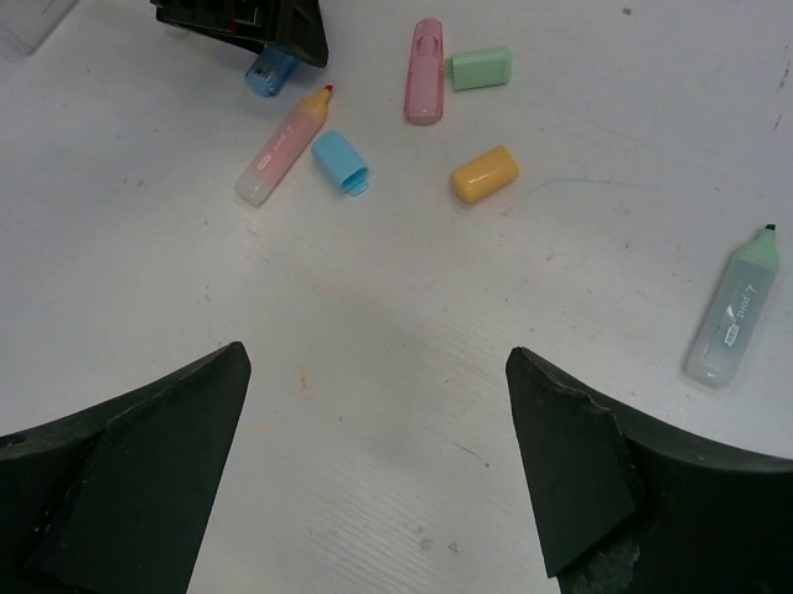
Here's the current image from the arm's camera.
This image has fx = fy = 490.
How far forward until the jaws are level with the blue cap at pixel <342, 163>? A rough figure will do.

19 cm

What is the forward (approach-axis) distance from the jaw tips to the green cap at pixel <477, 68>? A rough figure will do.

25 cm

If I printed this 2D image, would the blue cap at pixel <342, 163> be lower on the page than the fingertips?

no

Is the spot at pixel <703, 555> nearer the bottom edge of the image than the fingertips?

yes

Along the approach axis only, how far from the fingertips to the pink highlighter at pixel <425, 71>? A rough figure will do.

26 cm

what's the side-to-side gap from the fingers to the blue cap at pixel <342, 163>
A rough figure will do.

3 cm to the left

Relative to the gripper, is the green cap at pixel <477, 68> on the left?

no

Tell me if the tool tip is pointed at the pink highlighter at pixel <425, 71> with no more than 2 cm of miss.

no

